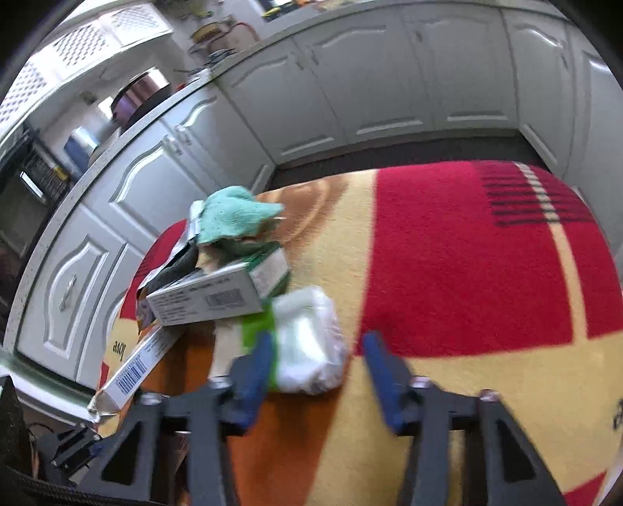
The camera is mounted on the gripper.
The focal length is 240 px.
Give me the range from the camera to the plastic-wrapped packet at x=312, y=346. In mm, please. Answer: ~107mm.
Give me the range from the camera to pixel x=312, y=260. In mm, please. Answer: ~165mm.
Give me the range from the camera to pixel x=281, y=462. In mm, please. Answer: ~102mm.
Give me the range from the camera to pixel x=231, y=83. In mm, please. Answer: ~844mm.
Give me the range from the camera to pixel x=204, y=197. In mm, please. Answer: ~865mm.
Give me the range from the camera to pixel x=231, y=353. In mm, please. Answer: ~128mm.
